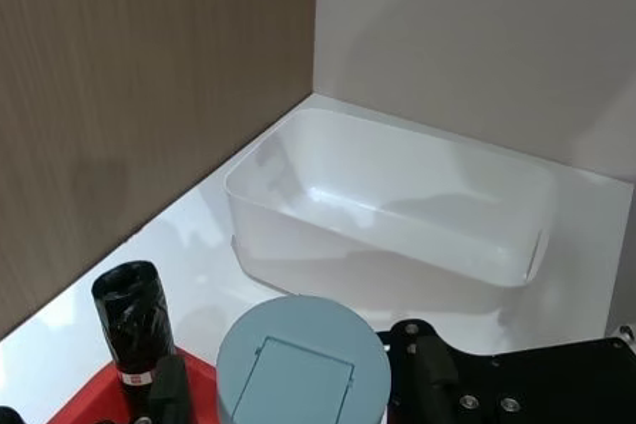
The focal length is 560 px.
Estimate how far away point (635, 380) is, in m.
0.208
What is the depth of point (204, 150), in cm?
74.4
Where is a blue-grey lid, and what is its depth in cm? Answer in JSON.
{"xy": [302, 367], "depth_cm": 17.6}
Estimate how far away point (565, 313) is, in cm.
57.5
